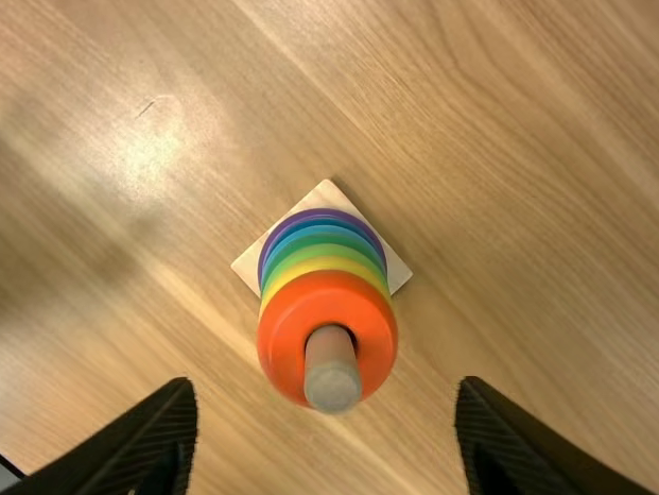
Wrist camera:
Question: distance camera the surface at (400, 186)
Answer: 27.7 centimetres

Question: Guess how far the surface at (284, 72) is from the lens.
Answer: 26.4 centimetres

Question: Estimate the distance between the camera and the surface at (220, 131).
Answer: 26.7 centimetres

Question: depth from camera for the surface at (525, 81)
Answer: 27.1 centimetres

